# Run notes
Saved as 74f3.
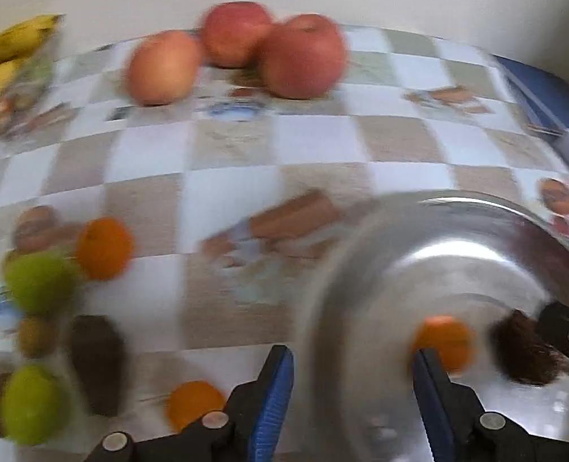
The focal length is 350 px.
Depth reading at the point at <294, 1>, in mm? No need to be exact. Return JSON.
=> {"estimate_mm": 355}
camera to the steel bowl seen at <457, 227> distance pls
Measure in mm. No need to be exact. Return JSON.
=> {"estimate_mm": 209}
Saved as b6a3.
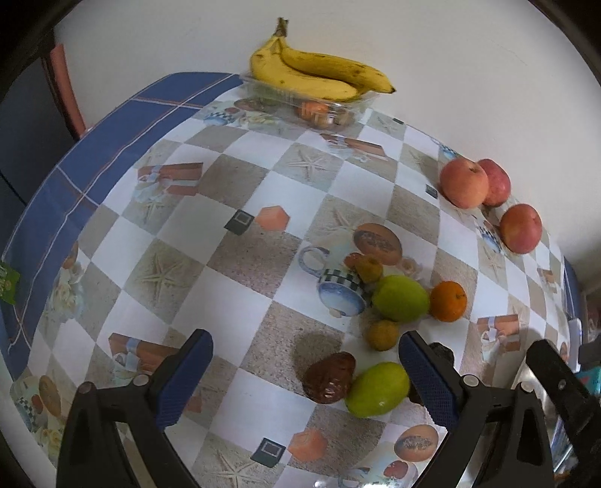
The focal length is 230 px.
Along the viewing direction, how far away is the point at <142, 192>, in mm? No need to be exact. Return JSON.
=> {"estimate_mm": 208}
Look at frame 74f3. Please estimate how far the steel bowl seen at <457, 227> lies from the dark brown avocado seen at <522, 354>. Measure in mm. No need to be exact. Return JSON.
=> {"estimate_mm": 95}
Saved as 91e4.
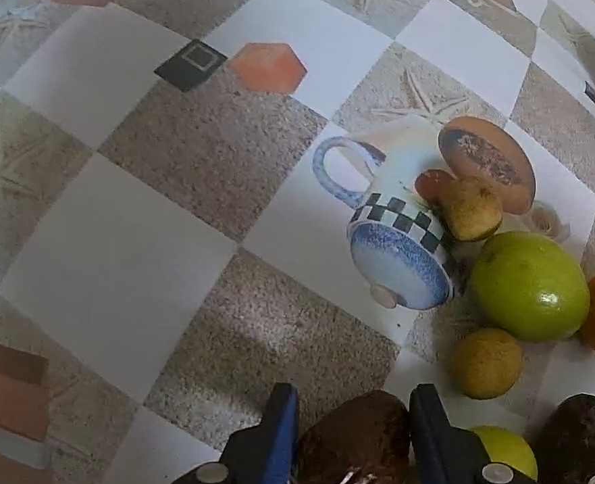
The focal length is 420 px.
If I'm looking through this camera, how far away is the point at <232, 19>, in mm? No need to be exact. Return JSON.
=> {"estimate_mm": 166}
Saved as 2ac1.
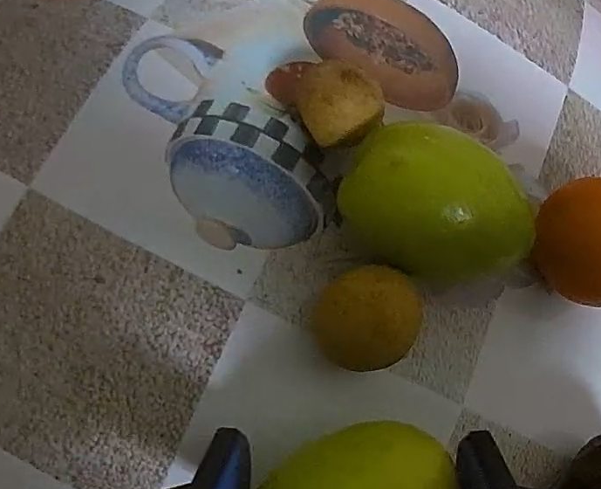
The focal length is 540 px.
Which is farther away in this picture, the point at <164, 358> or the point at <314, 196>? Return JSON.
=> {"estimate": "point at <314, 196>"}
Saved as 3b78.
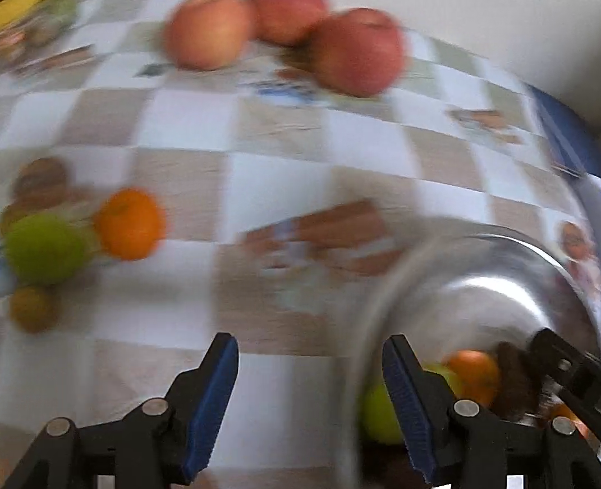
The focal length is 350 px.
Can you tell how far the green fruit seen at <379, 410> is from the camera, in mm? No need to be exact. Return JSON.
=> {"estimate_mm": 148}
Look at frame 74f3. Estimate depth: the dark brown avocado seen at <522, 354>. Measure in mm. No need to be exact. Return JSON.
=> {"estimate_mm": 166}
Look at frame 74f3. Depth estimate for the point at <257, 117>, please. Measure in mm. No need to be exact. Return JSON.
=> {"estimate_mm": 276}
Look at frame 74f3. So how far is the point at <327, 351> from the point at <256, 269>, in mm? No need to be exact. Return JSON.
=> {"estimate_mm": 67}
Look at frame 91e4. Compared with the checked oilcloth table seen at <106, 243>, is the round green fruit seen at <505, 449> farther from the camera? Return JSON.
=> {"estimate": false}
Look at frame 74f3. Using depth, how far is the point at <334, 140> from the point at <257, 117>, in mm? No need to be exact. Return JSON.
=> {"estimate_mm": 67}
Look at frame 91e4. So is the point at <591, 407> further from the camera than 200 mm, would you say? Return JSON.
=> {"estimate": false}
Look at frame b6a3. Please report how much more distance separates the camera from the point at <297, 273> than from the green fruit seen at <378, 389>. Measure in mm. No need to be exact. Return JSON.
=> {"estimate_mm": 63}
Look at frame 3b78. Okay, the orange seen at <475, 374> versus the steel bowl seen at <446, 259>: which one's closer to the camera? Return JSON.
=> {"estimate": "orange"}
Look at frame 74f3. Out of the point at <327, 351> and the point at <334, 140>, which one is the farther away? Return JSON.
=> {"estimate": "point at <334, 140>"}
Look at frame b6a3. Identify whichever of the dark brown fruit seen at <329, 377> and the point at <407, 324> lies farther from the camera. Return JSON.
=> {"estimate": "point at <407, 324>"}
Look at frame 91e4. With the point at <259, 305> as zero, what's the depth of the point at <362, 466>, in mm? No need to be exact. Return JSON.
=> {"estimate_mm": -38}
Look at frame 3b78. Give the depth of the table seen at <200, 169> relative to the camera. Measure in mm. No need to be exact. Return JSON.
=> {"estimate_mm": 206}
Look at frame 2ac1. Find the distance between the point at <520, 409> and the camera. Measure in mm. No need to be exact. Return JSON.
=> {"estimate_mm": 143}
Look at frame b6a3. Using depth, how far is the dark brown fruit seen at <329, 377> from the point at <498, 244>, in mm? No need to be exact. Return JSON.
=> {"estimate_mm": 307}
